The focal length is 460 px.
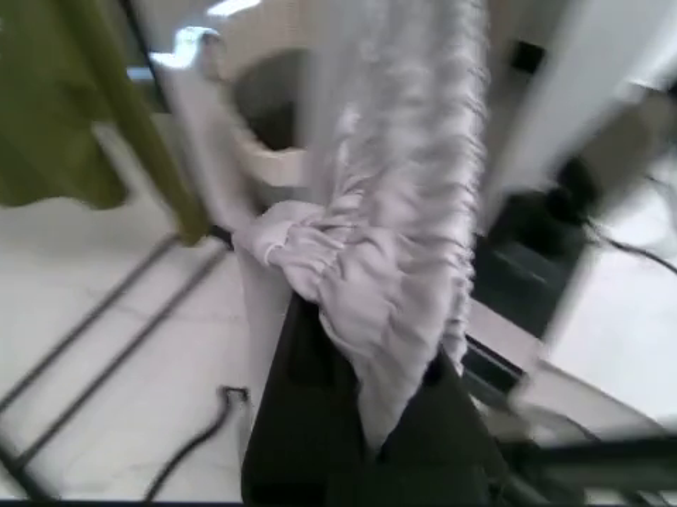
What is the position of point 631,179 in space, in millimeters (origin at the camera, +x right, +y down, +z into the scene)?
(323, -82, 531)

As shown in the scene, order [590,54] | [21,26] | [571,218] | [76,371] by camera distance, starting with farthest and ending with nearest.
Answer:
[76,371] → [590,54] → [571,218] → [21,26]

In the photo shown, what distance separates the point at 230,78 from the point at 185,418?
0.811 metres

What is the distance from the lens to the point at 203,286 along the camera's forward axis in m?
1.169

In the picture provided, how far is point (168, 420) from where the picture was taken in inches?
39.27

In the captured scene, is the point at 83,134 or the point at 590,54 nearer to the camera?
the point at 83,134

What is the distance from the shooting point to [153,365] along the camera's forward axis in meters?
1.058

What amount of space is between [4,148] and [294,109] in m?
0.807

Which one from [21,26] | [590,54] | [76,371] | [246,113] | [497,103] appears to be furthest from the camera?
[497,103]

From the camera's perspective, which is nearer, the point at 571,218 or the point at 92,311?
the point at 571,218

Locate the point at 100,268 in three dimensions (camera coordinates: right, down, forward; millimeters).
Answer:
(-641, 40, 1189)

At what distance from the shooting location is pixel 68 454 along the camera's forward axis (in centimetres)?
95.2

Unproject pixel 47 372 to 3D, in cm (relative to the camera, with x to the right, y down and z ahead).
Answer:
(-69.7, 28.6, 104.0)

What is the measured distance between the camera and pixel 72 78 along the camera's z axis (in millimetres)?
543

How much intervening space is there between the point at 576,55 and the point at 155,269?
1.031 metres

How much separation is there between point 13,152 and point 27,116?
98 mm

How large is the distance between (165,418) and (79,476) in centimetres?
20.6

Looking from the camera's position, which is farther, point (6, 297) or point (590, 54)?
point (6, 297)

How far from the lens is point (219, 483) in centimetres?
94.0

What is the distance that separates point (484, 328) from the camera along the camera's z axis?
24.81 inches

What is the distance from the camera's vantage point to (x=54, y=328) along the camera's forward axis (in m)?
1.099

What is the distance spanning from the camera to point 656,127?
48.5 cm
